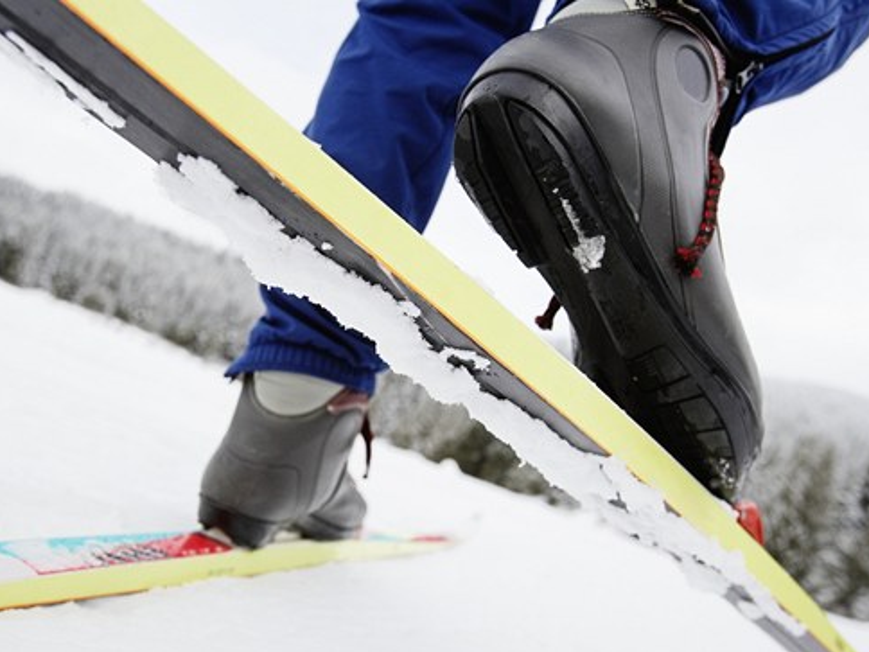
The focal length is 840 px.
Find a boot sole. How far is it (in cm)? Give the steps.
Pixel: (623, 282)
Edge pixels: (480, 85), (735, 487)
Apparent size = √((735 − 480)² + (487 − 85)²) = 476 px
Real size ≈ 26.3 cm
Distance = focal length × real size ÷ apparent size = 840 × 26.3 ÷ 476 = 46.4 cm
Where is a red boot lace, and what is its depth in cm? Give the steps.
Pixel: (704, 227)
Edge pixels: (686, 275), (719, 158)
Apparent size = √((719 − 686)² + (275 − 158)²) = 122 px
Real size ≈ 6.9 cm
Distance = focal length × real size ÷ apparent size = 840 × 6.9 ÷ 122 = 47.5 cm
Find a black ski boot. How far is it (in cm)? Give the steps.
Pixel: (623, 220)
Edge pixels: (552, 26), (728, 500)
Apparent size = √((728 − 552)² + (500 − 26)²) = 506 px
Real size ≈ 27.9 cm
Distance = focal length × real size ÷ apparent size = 840 × 27.9 ÷ 506 = 46.3 cm
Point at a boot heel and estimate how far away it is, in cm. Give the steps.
Pixel: (237, 525)
Edge pixels: (198, 511), (273, 537)
Apparent size = √((273 − 198)² + (537 − 511)²) = 79 px
Real size ≈ 6.5 cm
Distance = focal length × real size ÷ apparent size = 840 × 6.5 ÷ 79 = 69.1 cm
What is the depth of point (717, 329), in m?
0.506
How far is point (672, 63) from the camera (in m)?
0.468
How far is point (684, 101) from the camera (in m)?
0.474
